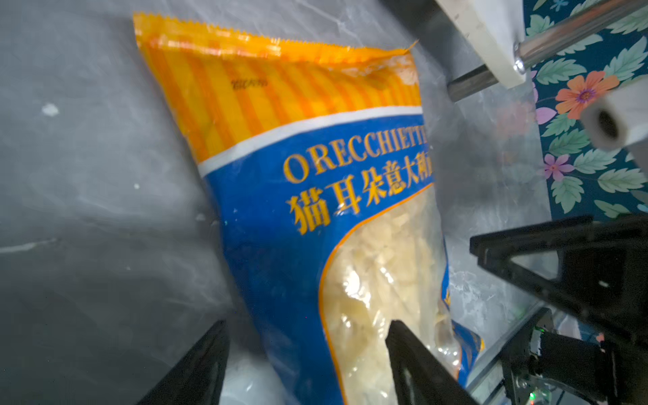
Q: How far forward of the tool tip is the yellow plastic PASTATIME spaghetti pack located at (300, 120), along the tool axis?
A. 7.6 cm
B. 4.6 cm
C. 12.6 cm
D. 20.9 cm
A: B
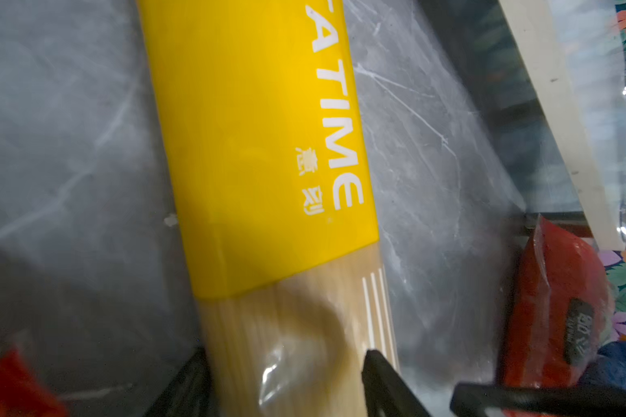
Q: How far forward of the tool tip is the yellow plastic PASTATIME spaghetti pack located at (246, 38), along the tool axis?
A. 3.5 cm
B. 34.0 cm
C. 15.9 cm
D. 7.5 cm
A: A
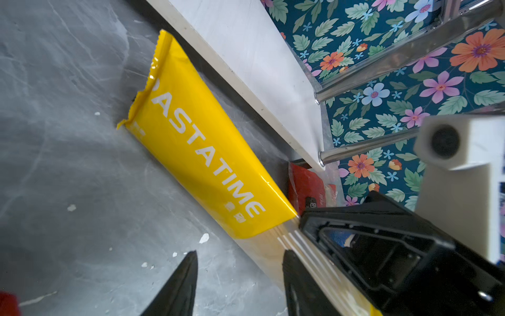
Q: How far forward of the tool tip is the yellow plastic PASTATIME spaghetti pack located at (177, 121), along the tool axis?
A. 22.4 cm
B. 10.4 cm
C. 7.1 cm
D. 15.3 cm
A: C
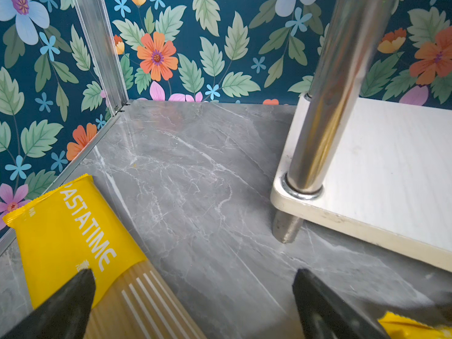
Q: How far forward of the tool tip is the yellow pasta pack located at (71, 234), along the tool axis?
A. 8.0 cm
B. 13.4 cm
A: A
